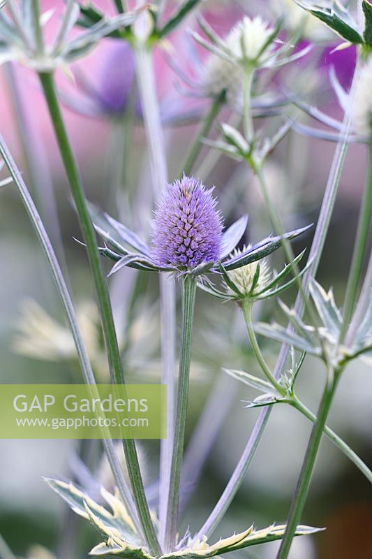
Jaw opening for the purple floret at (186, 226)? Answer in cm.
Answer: 1.5 centimetres
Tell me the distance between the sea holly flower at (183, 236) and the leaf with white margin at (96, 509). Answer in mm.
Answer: 62 millimetres
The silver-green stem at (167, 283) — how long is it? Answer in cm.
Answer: 12.6 centimetres
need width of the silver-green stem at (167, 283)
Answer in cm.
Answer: 0.3 centimetres
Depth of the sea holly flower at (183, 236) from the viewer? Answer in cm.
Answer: 21.4 centimetres
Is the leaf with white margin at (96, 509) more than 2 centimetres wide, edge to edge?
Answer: no
